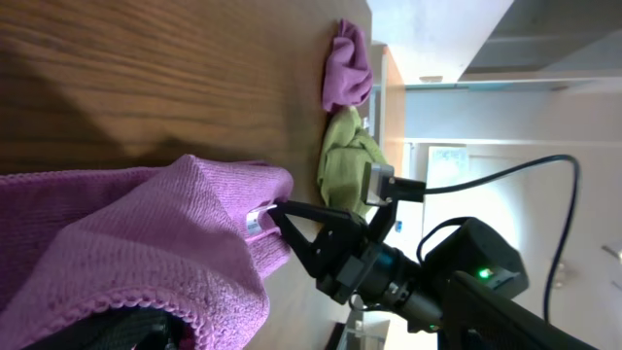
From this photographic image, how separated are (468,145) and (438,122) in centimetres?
42.3

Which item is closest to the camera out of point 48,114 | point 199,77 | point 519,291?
point 48,114

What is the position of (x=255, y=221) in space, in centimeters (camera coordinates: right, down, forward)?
(-5.2, 4.1, 28.2)

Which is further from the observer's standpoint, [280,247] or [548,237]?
[548,237]

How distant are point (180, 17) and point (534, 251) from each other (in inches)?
152.06

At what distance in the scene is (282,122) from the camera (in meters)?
0.357

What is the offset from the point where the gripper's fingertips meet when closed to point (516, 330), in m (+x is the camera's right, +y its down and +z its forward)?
(0.042, -0.003, -0.032)

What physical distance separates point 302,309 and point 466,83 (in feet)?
7.497

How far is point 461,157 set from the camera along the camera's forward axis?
3.323m

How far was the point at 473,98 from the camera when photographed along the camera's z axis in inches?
119.32

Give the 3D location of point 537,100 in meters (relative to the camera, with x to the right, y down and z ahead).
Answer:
(2.058, -0.687, 2.865)

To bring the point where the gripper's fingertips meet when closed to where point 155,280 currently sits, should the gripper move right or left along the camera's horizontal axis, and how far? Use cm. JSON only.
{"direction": "left", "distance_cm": 4.0}

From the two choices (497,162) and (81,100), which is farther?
(497,162)

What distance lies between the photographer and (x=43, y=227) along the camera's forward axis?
0.130 m

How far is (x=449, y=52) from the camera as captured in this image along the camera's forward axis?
1371 mm

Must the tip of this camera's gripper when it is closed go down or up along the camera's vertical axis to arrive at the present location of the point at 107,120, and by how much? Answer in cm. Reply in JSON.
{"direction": "up", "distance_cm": 6.1}

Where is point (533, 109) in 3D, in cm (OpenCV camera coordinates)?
(203.2, -61.2, 289.3)

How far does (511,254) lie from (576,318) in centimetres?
404.5

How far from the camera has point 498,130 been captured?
302.4cm

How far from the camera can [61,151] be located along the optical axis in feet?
0.449

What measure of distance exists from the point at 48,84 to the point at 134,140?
0.048 m

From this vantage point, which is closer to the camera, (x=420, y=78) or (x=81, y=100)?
(x=81, y=100)

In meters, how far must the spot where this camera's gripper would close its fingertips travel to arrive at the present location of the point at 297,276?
0.363

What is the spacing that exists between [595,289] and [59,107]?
4238 mm

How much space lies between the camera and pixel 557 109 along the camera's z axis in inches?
111.51

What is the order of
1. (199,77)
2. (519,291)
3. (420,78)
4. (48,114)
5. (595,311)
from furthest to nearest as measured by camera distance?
(595,311), (420,78), (519,291), (199,77), (48,114)

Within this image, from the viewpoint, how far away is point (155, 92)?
184 mm
